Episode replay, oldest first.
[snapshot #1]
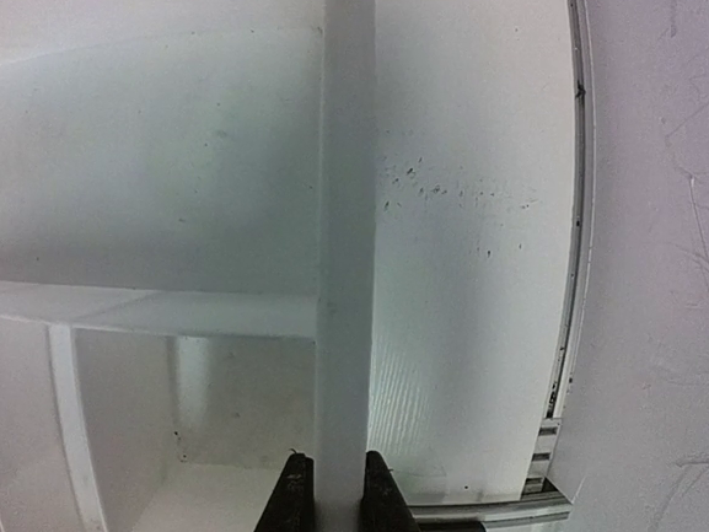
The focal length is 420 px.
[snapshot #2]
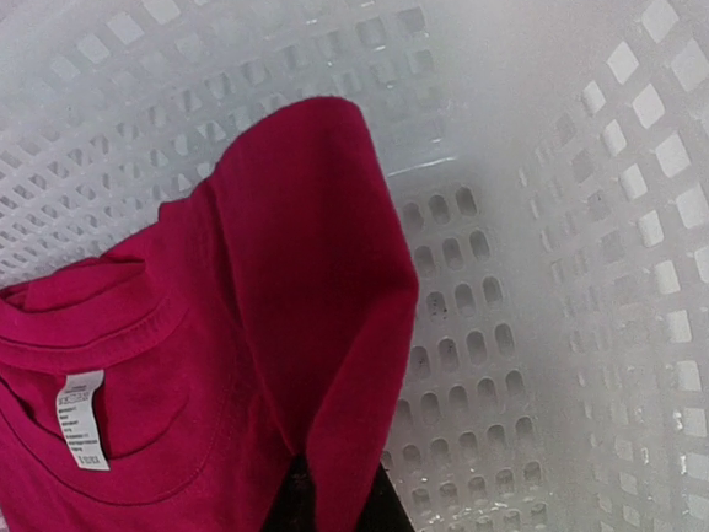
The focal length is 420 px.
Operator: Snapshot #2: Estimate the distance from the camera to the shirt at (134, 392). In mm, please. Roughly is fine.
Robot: 132 mm.
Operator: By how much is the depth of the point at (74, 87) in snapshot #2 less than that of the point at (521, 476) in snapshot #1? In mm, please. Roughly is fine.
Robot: 271 mm.
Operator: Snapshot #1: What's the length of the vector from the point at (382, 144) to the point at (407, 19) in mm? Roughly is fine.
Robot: 121 mm.
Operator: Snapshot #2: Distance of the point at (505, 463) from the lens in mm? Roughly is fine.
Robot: 126 mm.
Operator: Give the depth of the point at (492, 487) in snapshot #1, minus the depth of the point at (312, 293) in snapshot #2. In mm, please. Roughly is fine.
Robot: 247 mm.
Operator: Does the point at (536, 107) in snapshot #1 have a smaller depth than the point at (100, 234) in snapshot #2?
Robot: No.
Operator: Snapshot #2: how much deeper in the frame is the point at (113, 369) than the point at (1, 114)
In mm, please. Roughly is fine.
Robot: 50 mm.
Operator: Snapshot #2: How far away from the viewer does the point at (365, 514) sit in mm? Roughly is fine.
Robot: 69 mm.
